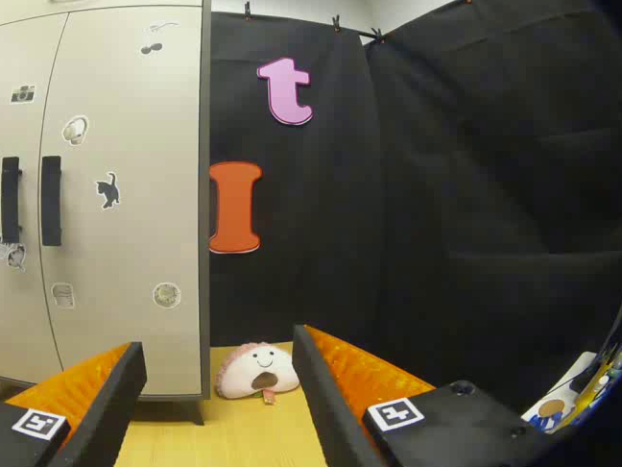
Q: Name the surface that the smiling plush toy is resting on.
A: A yellowish wooden surface
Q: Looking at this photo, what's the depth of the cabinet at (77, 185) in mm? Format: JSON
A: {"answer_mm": 360}
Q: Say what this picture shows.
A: A robot gripper's two orange-padded fingers point toward a smiling plush toy, with a pale cabinet and a black curtain bearing two letter shapes behind it.
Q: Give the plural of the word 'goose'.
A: Geese
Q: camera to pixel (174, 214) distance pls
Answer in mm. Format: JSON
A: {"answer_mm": 430}
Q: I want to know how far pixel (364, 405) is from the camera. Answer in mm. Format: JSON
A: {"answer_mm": 93}
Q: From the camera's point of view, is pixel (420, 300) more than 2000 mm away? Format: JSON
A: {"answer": false}
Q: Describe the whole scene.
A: A pale cabinet with black handles and several stickers stands on the left, beside black fabric hung with clips. A pink letter t and an orange letter I are on the fabric, and a smiling plush toy sits below on a yellowish wooden surface. Two dark gripper fingers with orange pads and black-and-white markers reach in from the bottom.
